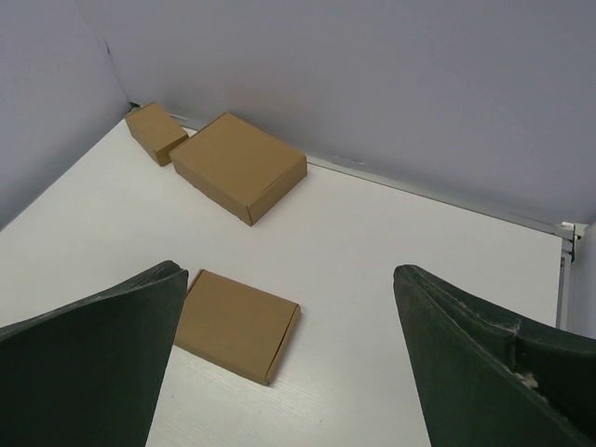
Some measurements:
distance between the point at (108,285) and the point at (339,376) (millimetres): 470
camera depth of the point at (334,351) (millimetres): 608
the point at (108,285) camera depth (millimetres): 710
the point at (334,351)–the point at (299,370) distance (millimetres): 66
